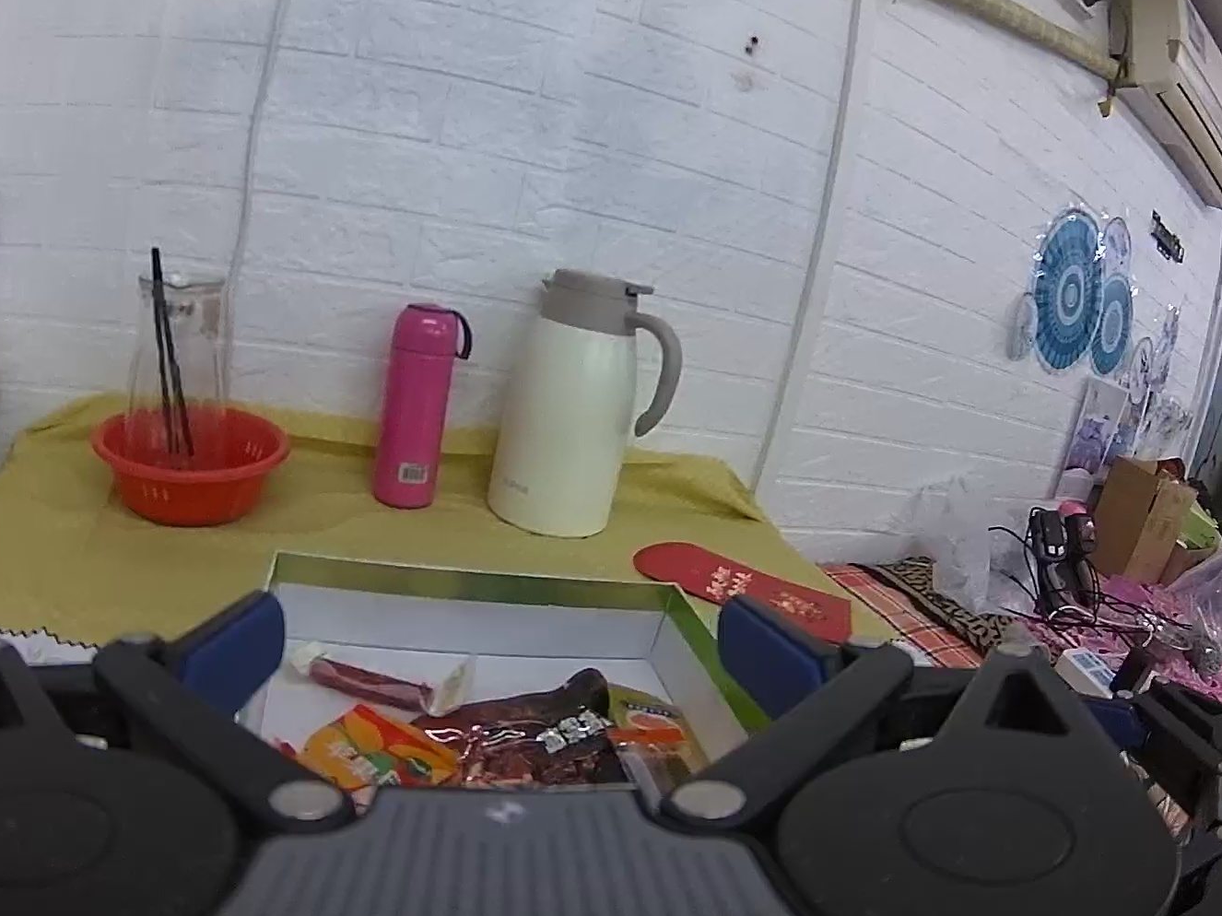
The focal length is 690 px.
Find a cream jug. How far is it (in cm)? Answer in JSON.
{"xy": [569, 410], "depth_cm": 65.6}
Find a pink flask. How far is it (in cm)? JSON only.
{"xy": [414, 410], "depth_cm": 65.6}
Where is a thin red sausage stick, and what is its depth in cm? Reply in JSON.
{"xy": [367, 677], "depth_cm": 39.8}
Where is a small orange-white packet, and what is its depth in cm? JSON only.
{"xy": [653, 727], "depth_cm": 39.9}
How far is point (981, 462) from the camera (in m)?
1.01
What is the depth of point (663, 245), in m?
0.74
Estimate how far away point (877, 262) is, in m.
0.82
